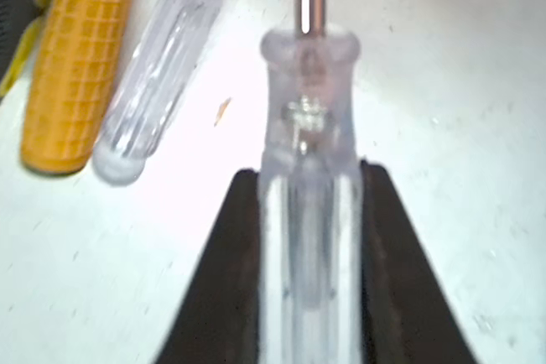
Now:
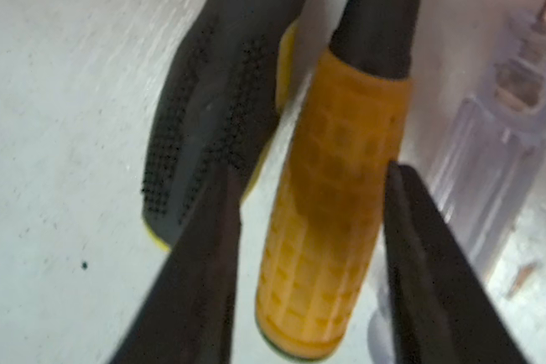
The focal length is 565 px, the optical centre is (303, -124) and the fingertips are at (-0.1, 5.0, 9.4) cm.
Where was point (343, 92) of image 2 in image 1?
out of view
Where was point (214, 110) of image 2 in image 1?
out of view
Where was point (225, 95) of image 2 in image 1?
out of view
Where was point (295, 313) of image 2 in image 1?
[41, 140]
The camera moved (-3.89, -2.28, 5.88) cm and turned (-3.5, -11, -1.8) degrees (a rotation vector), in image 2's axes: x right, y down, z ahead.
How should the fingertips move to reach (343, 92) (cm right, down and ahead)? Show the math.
In image 1: out of view, so can't triangulate
Estimated depth ≈ 10.6 cm
Right of the camera ≈ 0.8 cm
Down from the camera ≈ 3.8 cm
Offset = (right, down, depth) − fingertips = (0.8, 3.8, 10.6) − (-0.1, 5.0, 9.4) = (0.9, -1.2, 1.2) cm
If I closed now, would that point be between the fingertips? no
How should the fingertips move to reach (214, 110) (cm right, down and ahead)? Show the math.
In image 1: out of view, so can't triangulate
Estimated depth ≈ 10.7 cm
Right of the camera ≈ -1.7 cm
Down from the camera ≈ 4.1 cm
Offset = (right, down, depth) − fingertips = (-1.7, 4.1, 10.7) − (-0.1, 5.0, 9.4) = (-1.6, -0.9, 1.3) cm
If I closed now, would that point be between the fingertips? no
